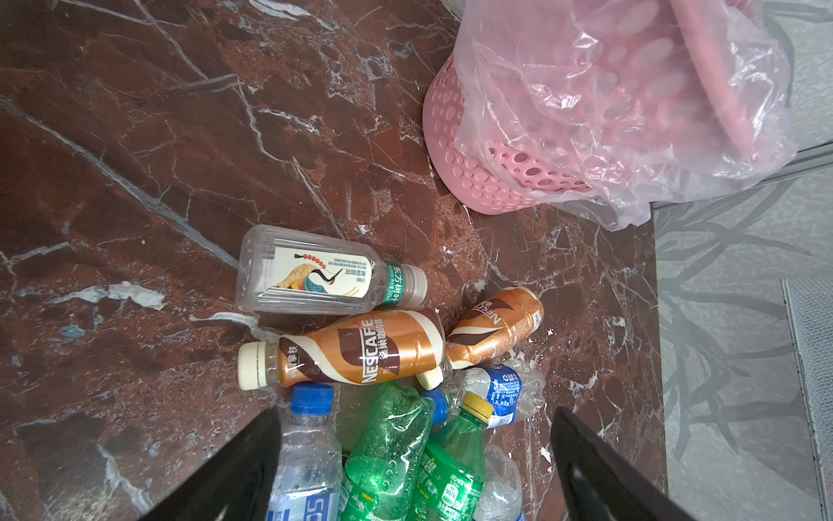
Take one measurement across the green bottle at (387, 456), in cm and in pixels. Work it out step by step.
True size ≈ 5.3 cm
Edge pixels: (354, 447), (417, 465)
Apparent size = √((417 - 354)² + (465 - 447)²) = 66 px
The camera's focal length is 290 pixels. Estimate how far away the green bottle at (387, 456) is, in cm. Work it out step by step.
Depth = focal length × true size / apparent size = 290 × 5.3 / 66 = 23.3 cm
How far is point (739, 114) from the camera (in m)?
0.168
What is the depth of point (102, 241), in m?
0.203
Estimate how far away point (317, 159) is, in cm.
29.4
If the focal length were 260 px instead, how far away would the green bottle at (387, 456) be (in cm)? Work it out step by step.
Depth = focal length × true size / apparent size = 260 × 5.3 / 66 = 20.9 cm
